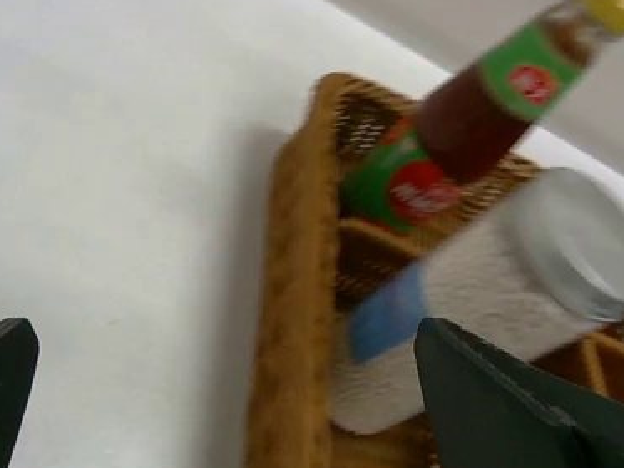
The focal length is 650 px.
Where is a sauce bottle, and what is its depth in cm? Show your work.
Pixel: (474, 119)
Opposite edges: (466, 67), (525, 132)
Size in the image = sqrt((525 - 466)**2 + (132 - 67)**2) = 88 px
Physical size ~ 4.2 cm
Distance from the camera = focal length * physical size / size in the image = 650 * 4.2 / 88 = 31.0 cm
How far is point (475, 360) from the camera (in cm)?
11.3
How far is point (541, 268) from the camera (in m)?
0.22
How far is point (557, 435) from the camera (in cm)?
8.2
